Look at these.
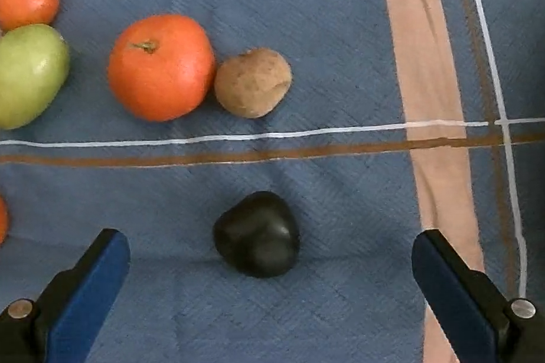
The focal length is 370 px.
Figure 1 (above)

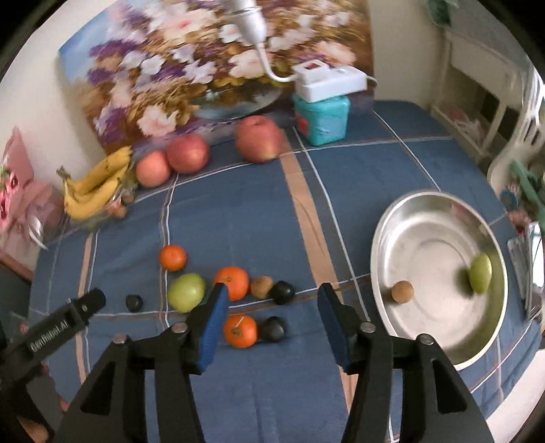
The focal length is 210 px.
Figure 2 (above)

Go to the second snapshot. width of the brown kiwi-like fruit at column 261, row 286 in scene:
24 millimeters.
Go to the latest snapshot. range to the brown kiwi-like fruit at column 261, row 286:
221 millimeters.
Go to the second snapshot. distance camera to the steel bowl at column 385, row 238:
224 millimeters.
